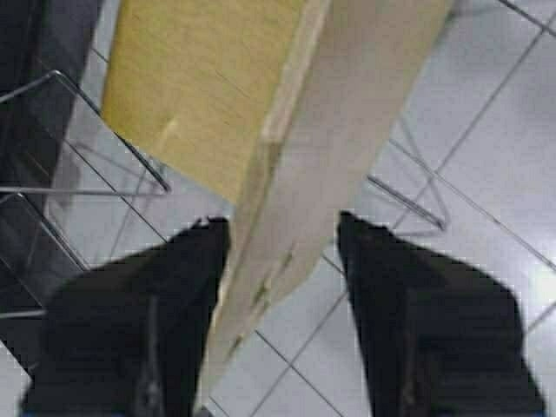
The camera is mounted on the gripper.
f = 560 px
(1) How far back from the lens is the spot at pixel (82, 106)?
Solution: about 1.38 m
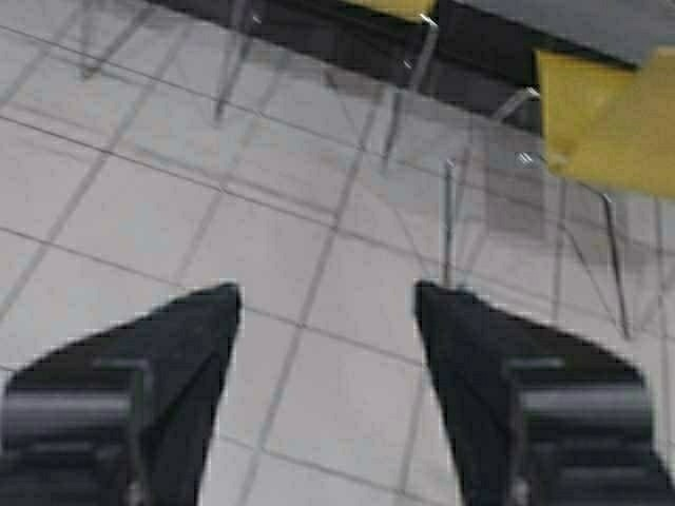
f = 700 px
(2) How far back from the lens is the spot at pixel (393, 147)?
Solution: about 1.81 m
